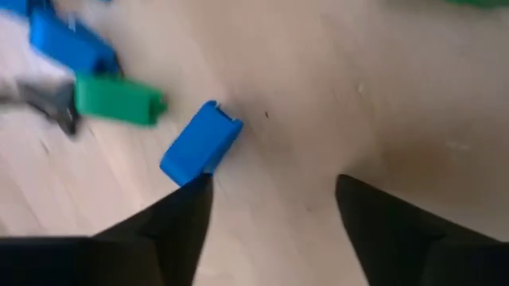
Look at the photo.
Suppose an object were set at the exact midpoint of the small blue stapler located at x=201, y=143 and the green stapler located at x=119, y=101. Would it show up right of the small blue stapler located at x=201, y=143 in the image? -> No
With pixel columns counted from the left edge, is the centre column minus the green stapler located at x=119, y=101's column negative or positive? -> Positive
